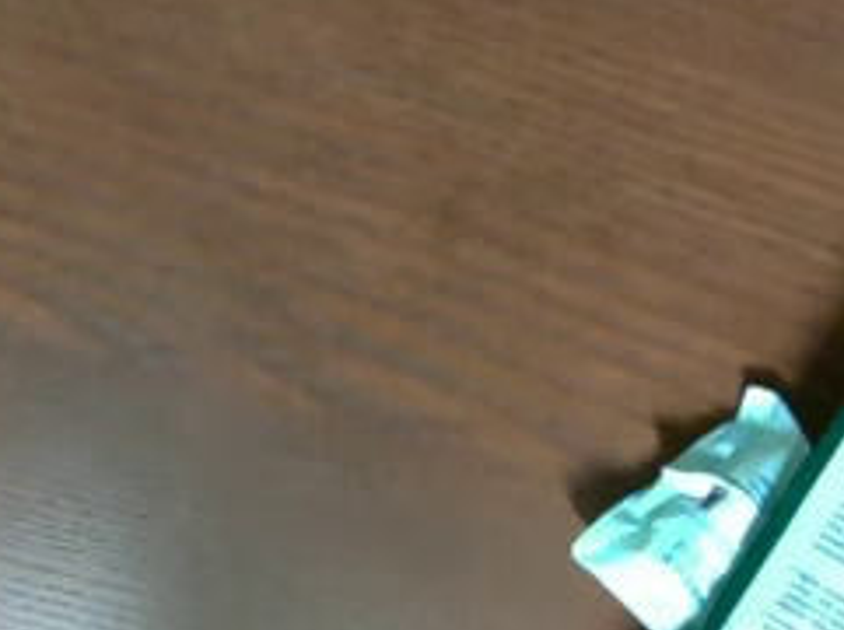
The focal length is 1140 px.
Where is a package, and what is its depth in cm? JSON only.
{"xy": [660, 547], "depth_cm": 35.7}
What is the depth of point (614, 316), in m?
0.371
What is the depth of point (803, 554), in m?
0.340
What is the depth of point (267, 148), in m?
0.363
